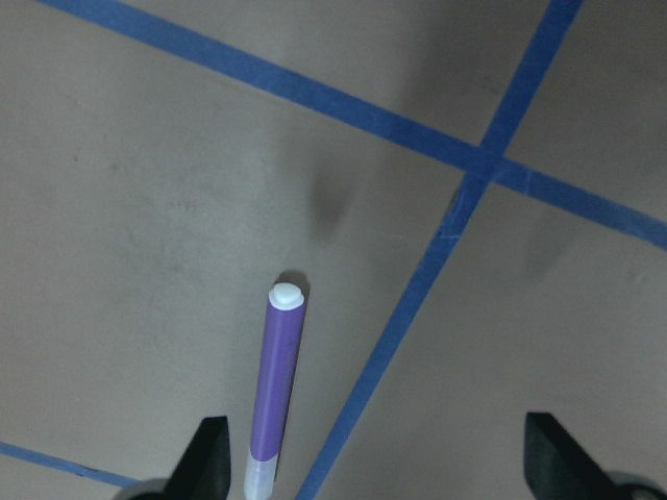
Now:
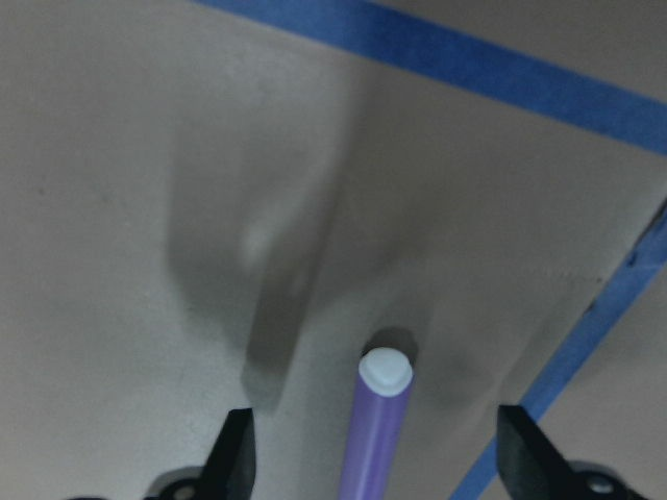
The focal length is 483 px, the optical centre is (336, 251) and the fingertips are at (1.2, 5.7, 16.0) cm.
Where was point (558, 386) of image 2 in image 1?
[407, 321]
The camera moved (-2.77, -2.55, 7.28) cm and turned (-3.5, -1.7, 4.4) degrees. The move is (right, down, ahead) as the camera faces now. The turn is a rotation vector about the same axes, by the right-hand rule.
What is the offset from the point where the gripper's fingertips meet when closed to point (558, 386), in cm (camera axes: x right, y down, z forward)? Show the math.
Same point in image 1: (407, 321)
Lens distortion: small
Without the rotation = (407, 321) rotated by (3.5, 1.7, -4.4) degrees = (425, 285)
Parallax in x = 425 - 558 = -133 px
Pixels from centre = 425 - 336 = 89 px
Depth = (focal length * move right - pixels from centre * move ahead) / parallax = (483 * (-2.77) - 89 * 7.28) / (-133) = (-1337.91 - 647.92) / (-133) = -1985.83 / (-133) = 14.9 cm
Right of the camera = (x - centre x) * depth / focal length = (558 - 336) * 14.9 / 483 = 6.8 cm
Down from the camera = (y - centre y) * depth / focal length = (386 - 251) * 14.9 / 483 = 4.2 cm
From the fingertips = (right, down, depth) - fingertips = (6.8, 4.2, 14.9) - (1.2, 5.7, 16.0) = (5.6, -1.5, -1.1) cm
Between the fingers? no
